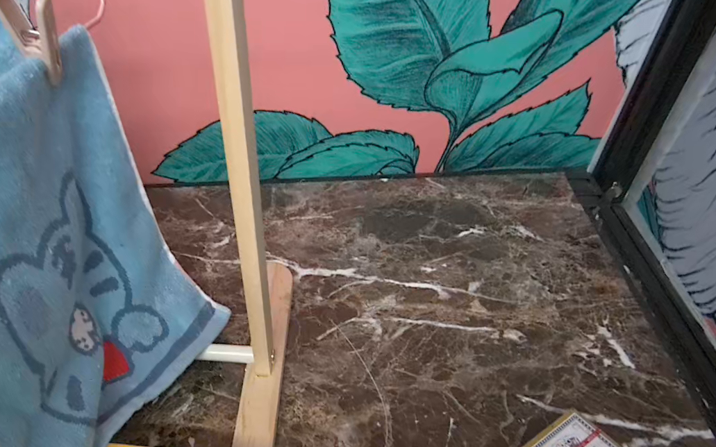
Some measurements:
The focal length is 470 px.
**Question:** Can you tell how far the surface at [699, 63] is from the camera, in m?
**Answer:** About 0.556 metres.

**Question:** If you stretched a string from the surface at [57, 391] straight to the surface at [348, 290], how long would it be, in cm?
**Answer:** About 27.1 centimetres.

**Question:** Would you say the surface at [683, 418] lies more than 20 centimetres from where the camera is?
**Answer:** Yep.

